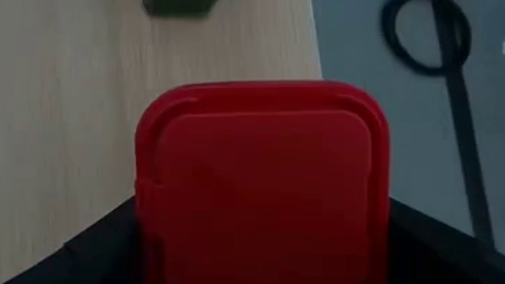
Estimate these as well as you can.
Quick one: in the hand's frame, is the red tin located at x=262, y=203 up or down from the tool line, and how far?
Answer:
1.5 centimetres up
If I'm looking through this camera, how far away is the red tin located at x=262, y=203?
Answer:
8.0 centimetres
